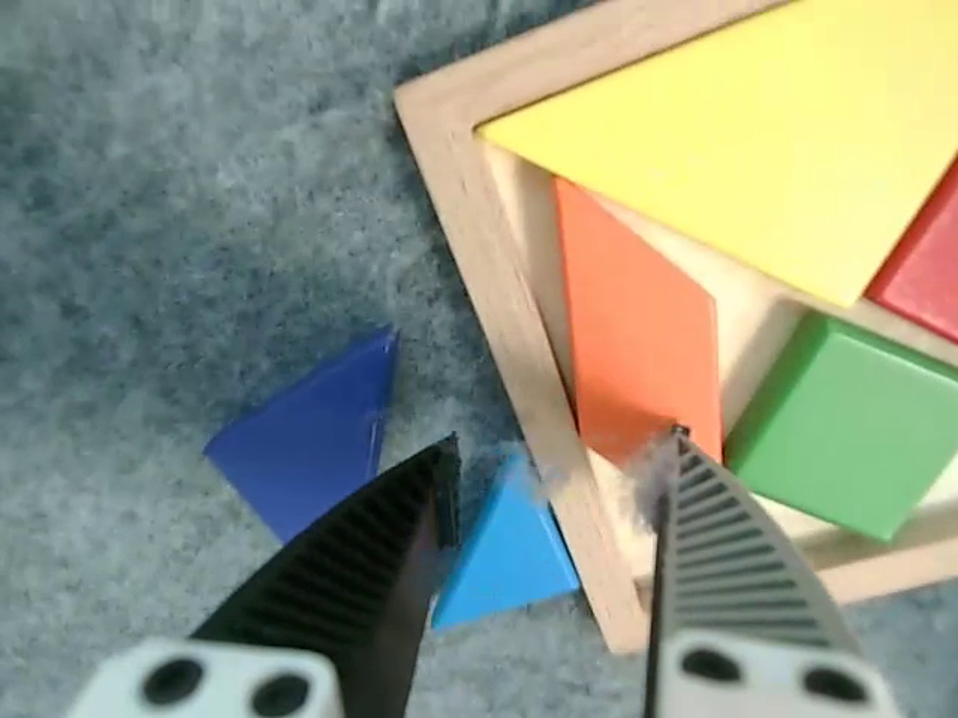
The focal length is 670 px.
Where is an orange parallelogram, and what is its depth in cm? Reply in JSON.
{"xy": [639, 314], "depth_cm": 11.7}
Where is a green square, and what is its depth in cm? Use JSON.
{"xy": [846, 434], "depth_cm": 12.1}
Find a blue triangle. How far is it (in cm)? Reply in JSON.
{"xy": [294, 456], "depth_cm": 13.2}
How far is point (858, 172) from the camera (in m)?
0.105
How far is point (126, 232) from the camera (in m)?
0.127
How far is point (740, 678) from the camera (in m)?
0.072
